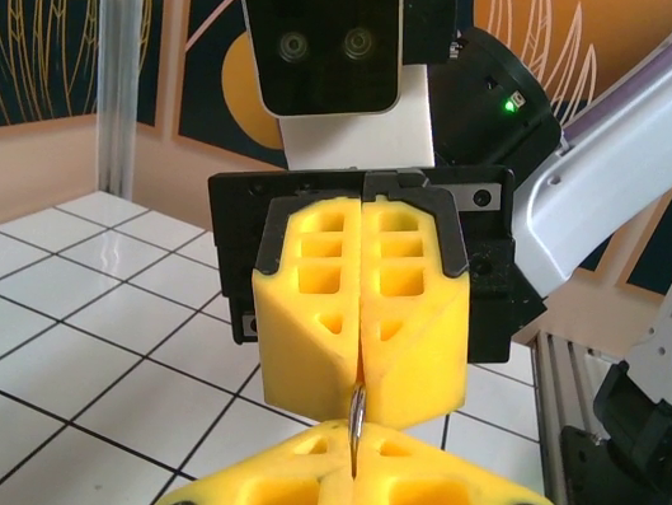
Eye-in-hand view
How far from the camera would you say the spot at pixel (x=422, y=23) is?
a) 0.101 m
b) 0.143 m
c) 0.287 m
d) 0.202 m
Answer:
b
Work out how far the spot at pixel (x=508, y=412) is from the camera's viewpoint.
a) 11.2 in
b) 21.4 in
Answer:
b
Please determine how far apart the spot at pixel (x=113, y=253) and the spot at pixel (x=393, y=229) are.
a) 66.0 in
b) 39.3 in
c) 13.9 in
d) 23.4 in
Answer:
d
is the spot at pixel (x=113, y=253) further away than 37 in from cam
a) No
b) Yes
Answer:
a
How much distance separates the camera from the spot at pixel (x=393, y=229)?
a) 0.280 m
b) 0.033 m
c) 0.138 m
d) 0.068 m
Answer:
c
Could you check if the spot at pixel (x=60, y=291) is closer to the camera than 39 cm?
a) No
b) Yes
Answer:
a
